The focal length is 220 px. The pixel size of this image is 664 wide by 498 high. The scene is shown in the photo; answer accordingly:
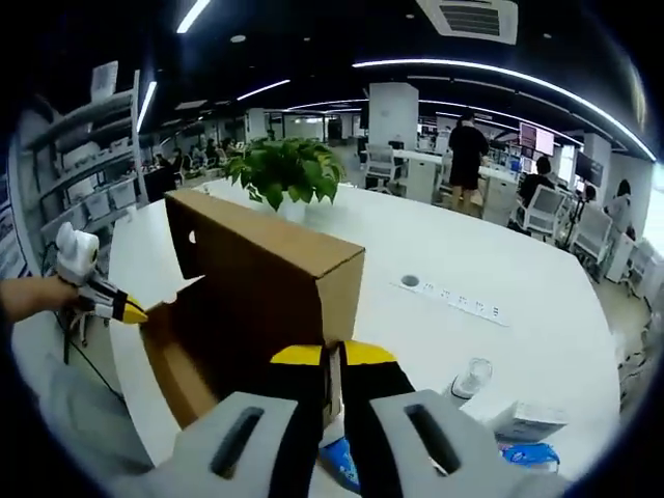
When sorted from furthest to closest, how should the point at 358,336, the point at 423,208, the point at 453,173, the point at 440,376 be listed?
the point at 453,173, the point at 423,208, the point at 358,336, the point at 440,376

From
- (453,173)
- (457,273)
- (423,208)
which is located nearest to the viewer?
(457,273)

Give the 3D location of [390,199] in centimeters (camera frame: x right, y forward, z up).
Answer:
(26.7, 97.2, 21.0)

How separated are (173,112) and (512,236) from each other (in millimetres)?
7416

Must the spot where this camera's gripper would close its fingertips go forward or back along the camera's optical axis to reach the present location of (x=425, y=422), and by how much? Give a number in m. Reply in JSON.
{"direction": "back", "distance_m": 0.082}

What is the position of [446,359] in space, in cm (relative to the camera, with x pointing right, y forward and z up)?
(18.3, 28.2, -18.4)

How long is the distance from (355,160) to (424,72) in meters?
2.828

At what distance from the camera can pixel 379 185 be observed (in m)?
3.413

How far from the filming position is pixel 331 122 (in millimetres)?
5406

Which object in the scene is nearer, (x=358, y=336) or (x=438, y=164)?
(x=358, y=336)

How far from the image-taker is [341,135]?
5518mm

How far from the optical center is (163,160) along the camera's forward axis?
4.575 meters

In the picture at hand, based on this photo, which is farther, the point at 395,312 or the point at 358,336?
the point at 395,312

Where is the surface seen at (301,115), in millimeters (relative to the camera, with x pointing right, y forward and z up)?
(-890, 5394, 3682)

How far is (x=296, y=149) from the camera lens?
1.923 feet

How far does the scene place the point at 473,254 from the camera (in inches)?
21.68

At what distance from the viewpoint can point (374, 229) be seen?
694 mm

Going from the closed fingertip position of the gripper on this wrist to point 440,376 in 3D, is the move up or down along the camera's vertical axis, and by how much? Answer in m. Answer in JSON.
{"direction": "down", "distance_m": 0.143}

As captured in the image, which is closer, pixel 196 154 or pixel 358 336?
pixel 358 336

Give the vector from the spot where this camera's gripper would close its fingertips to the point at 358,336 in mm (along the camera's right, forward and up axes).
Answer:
(32, 213, -97)

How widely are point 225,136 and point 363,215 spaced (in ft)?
21.264

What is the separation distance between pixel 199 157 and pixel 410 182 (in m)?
5.823

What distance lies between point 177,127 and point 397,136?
6.199 metres

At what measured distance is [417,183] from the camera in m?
2.847

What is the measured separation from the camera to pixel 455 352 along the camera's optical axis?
0.954ft

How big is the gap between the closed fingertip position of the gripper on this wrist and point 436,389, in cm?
23.4

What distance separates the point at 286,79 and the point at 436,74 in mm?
3607
